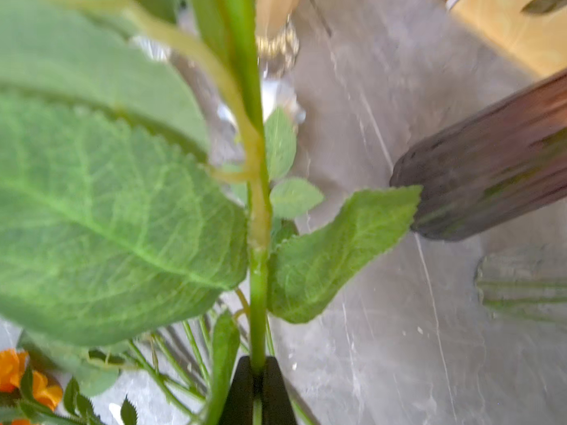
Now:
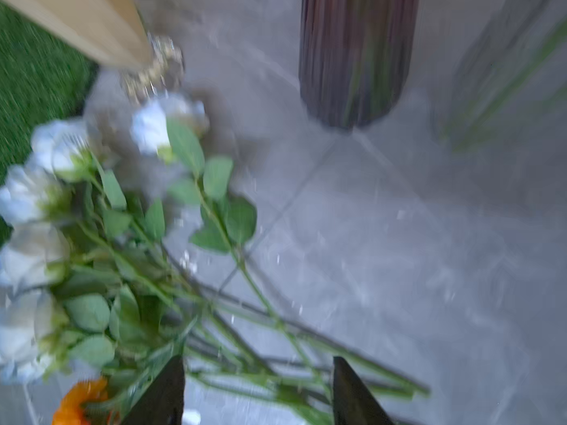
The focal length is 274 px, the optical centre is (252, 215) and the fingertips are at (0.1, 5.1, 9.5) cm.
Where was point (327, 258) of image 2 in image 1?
[341, 330]
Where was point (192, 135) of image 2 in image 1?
[291, 141]
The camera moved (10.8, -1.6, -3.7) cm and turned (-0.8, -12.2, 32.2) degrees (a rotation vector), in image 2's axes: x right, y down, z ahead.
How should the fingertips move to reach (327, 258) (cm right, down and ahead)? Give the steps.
Same point in image 1: (341, 330)
Lens distortion: small
Without the rotation = (341, 330) rotated by (0.8, 12.2, -32.2) degrees = (463, 250)
Shift in x = 463 - 327 = 136 px
Pixels from centre = 463 - 252 = 211 px
Depth = (focal length * move right - pixels from centre * move ahead) / shift = (274 * 10.8 - 211 * (-3.7)) / 136 = (2959.2 - (-780.7)) / 136 = 3739.9 / 136 = 27.5 cm
Right of the camera ~ 7.5 cm
Down from the camera ~ 4.1 cm
Offset = (right, down, depth) - fingertips = (7.5, 4.1, 27.5) - (0.1, 5.1, 9.5) = (7.4, -1.0, 18.0) cm
Would the fingertips close on that exact spot? no
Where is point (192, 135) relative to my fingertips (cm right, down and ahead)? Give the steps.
Same point in image 1: (291, 141)
Lens distortion: small
Without the rotation = (291, 141) rotated by (0.8, 12.2, -32.2) degrees = (301, 108)
Shift in x = 301 - 192 = 109 px
Pixels from centre = 301 - 252 = 49 px
Depth = (focal length * move right - pixels from centre * move ahead) / shift = (274 * 10.8 - 49 * (-3.7)) / 109 = (2959.2 - (-181.3)) / 109 = 3140.5 / 109 = 28.8 cm
Right of the camera ~ -6.4 cm
Down from the camera ~ -7.8 cm
Offset = (right, down, depth) - fingertips = (-6.4, -7.8, 28.8) - (0.1, 5.1, 9.5) = (-6.5, -12.9, 19.3) cm
Would the fingertips close on that exact spot? no
